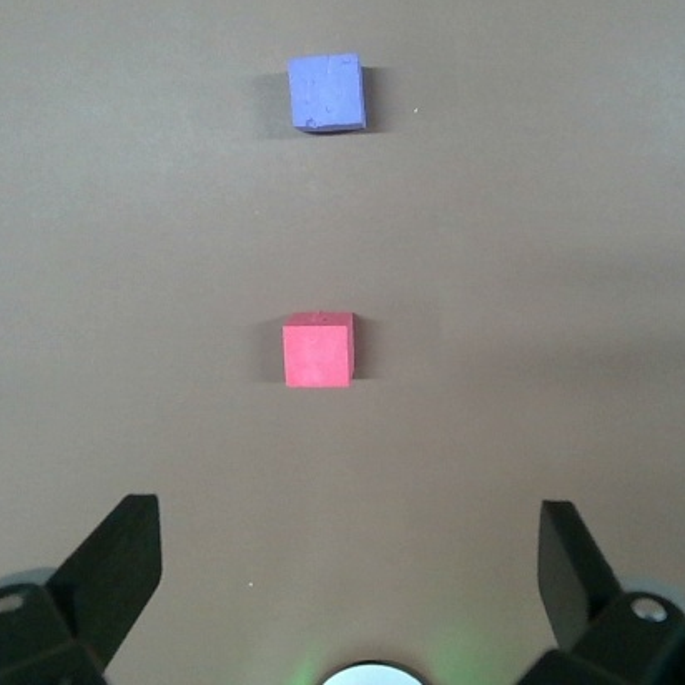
Let's figure out how wide the block located at 325,82 is. (Unit: centimeters) Just the number.
6.3
